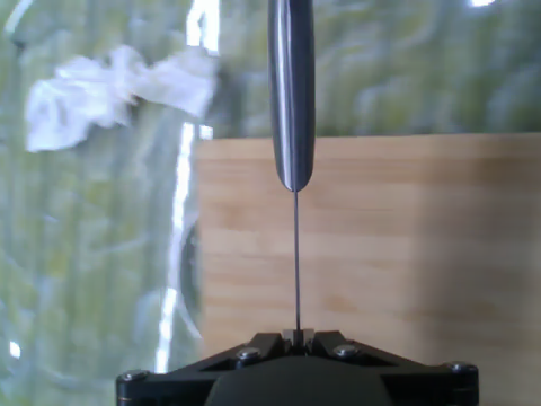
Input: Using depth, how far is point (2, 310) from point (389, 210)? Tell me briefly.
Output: I'd say 16.2 inches.
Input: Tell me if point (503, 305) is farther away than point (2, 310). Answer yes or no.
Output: No.
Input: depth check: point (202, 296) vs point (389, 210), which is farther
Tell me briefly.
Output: Point (202, 296) is the farther one.
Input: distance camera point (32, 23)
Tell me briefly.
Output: The depth is 20.3 inches.
